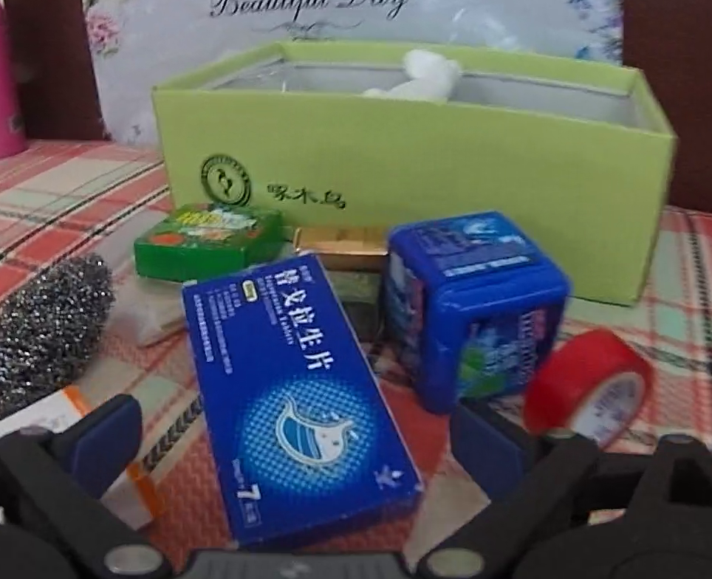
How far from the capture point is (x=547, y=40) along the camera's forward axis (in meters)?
0.335

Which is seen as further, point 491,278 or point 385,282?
point 385,282

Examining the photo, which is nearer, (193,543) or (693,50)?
(193,543)

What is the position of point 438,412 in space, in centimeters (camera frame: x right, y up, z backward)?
(3.1, -4.5, -19.8)

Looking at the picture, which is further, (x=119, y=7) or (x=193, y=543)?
(x=119, y=7)

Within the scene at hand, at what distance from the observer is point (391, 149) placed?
0.251 meters

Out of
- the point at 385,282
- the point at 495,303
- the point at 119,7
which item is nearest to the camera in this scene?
the point at 495,303

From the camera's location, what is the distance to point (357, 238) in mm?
248

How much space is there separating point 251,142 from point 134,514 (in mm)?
199

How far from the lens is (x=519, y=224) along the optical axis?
0.246 meters

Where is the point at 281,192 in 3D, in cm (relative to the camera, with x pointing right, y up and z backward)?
(-4.0, 5.2, -28.9)

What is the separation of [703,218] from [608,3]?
0.158 metres

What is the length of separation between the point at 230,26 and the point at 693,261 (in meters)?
0.387

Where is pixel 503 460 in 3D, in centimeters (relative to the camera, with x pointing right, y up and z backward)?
(3.1, -3.5, -10.6)

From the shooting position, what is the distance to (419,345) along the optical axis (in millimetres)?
194

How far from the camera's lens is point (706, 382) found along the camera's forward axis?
0.670 ft

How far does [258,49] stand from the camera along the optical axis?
0.375m

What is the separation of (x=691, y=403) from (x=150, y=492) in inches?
8.16

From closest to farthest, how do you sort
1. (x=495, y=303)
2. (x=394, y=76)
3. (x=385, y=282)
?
(x=495, y=303) → (x=385, y=282) → (x=394, y=76)

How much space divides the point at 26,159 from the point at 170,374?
0.402 metres

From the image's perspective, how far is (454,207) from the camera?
255 millimetres

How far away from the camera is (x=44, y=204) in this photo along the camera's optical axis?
0.368 metres

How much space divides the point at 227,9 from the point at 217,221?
0.776 ft
